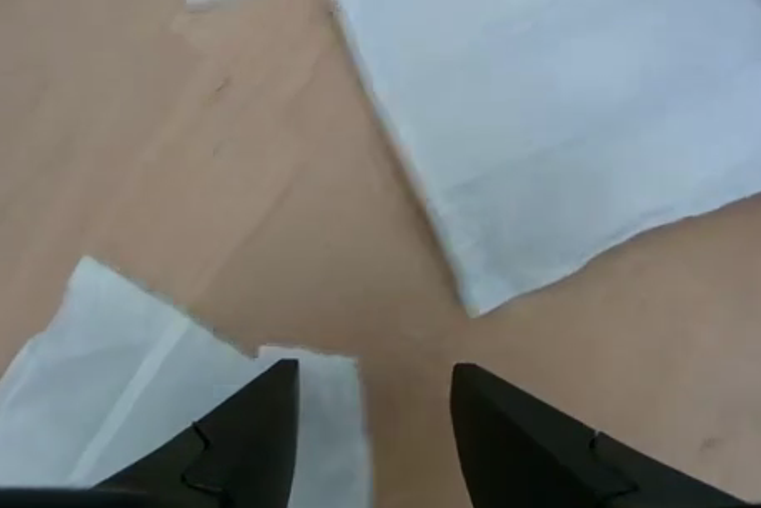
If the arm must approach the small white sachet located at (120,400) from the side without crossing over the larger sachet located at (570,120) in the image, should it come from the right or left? Left.
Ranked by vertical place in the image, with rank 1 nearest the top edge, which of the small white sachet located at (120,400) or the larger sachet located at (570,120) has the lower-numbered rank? The larger sachet.
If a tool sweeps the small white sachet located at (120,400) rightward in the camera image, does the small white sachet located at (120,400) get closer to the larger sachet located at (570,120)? Yes.
